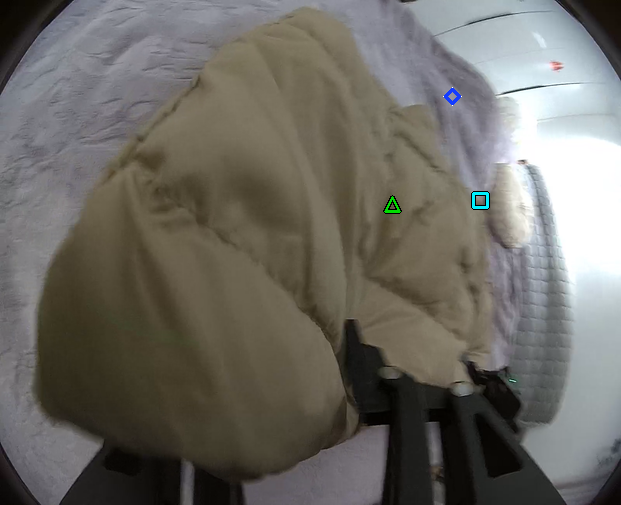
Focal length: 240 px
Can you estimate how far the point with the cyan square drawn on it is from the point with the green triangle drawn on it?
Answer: 77.4 cm.
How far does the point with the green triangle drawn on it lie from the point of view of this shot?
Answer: 16.6 cm.
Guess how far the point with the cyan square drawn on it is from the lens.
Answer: 68.4 cm.
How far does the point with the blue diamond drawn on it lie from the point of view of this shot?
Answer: 49.0 cm.
